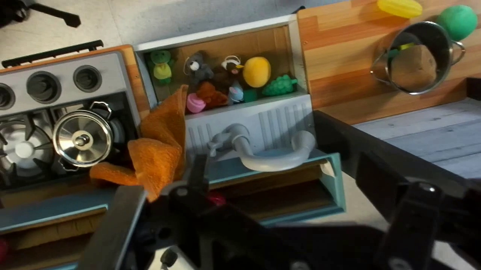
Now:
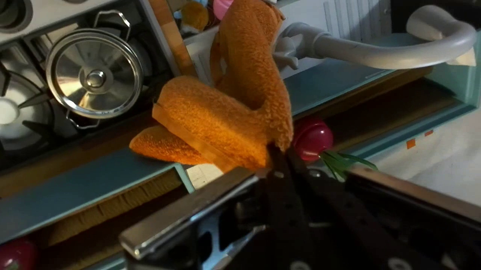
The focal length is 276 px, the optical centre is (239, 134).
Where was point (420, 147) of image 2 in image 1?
hidden
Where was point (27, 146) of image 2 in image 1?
[32, 175]
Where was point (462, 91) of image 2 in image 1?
[335, 195]
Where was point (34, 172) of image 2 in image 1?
[30, 194]
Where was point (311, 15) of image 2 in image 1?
[248, 119]
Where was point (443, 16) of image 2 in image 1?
[304, 141]
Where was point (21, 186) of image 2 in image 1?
[19, 203]
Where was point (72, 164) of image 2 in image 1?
[57, 194]
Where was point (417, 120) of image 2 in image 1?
[297, 211]
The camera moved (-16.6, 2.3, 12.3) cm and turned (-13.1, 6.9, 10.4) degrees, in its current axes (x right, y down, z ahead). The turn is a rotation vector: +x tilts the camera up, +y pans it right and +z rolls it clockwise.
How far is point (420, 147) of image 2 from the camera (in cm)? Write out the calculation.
In image 1: hidden, so can't triangulate
Depth by eye ≈ 143.1 cm
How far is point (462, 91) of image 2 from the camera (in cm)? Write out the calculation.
In image 1: (335, 195)
Lens distortion: small
With the camera's turn undone = (335, 195) rotated by (13.1, -6.9, -10.4) degrees = (301, 116)
Parallax in x = 301 − 462 = -161 px
Pixels from centre = 301 − 239 = 62 px
Depth = (focal length × move right − pixels from centre × move ahead) ÷ parallax = (276 × (-16.6) − 62 × 12.3) ÷ (-161) = (-4581.6 − 762.6) ÷ (-161) = -5344.2 ÷ (-161) = 33.2 cm
